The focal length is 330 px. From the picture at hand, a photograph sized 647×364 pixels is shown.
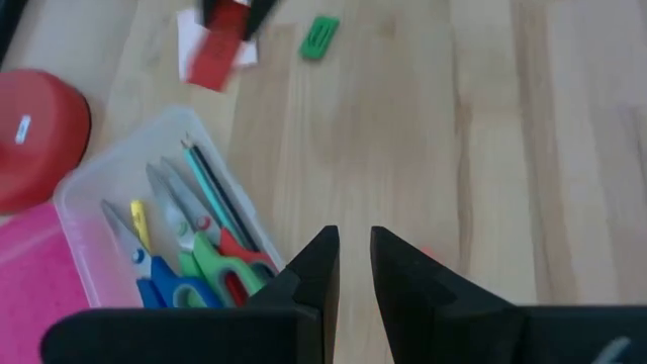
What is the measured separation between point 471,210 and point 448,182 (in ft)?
0.085

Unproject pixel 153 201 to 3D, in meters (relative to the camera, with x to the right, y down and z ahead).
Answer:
(-0.147, 0.014, 0.276)

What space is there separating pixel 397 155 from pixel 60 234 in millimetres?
295

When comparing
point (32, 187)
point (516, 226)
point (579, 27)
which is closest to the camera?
point (516, 226)

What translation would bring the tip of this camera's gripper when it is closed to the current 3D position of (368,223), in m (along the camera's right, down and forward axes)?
(0.021, 0.010, 0.133)

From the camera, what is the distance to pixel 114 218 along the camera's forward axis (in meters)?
0.272

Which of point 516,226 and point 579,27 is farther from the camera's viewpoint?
point 579,27

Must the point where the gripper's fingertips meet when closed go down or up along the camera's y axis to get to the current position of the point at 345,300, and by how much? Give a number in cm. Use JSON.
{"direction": "down", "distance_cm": 6.2}

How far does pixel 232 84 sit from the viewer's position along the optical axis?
303 millimetres

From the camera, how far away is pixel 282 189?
0.865 feet

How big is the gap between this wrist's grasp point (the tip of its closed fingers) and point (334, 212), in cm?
14.1

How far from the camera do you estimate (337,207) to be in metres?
0.251

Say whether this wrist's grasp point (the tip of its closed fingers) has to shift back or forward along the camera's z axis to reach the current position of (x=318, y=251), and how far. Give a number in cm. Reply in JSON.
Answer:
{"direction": "back", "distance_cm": 2.5}

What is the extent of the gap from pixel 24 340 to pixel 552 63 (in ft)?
1.534

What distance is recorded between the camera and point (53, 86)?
0.309m

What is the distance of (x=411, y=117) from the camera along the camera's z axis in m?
0.261

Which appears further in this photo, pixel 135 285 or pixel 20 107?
pixel 20 107

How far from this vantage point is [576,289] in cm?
20.6

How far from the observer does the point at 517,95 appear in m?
0.250

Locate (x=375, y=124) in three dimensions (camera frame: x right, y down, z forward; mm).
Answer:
(40, -49, 265)

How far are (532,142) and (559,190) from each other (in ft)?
0.129

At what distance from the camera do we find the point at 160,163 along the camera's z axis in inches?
11.21

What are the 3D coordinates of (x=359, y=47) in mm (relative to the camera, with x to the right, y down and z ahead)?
(30, -122, 289)

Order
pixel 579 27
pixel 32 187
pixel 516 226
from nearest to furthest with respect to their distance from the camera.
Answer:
pixel 516 226 → pixel 579 27 → pixel 32 187

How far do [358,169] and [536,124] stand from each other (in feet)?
0.445

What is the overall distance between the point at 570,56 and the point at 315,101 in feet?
0.666

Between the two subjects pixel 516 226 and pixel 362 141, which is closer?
pixel 516 226
